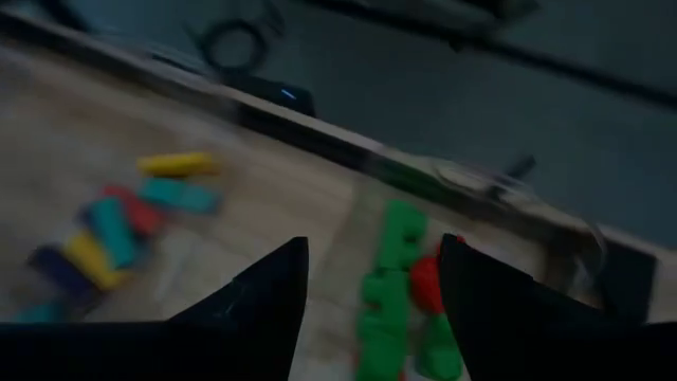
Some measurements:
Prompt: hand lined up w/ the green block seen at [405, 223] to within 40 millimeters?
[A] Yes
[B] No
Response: B

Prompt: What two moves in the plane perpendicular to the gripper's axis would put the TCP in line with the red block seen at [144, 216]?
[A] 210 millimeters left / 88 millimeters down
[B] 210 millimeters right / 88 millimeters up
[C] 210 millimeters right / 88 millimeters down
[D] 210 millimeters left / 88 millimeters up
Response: A

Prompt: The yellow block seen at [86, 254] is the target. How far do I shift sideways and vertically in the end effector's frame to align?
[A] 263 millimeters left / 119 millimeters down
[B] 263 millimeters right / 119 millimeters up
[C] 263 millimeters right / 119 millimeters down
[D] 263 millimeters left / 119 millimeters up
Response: A

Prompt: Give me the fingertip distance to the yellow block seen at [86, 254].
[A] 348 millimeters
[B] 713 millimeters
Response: A

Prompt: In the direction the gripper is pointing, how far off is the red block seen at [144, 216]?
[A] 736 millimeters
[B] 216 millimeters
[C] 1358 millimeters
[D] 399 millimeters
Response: B

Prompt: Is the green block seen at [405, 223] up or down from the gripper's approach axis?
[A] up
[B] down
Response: B

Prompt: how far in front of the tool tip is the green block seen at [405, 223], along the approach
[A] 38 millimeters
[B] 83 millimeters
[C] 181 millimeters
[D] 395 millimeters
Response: C

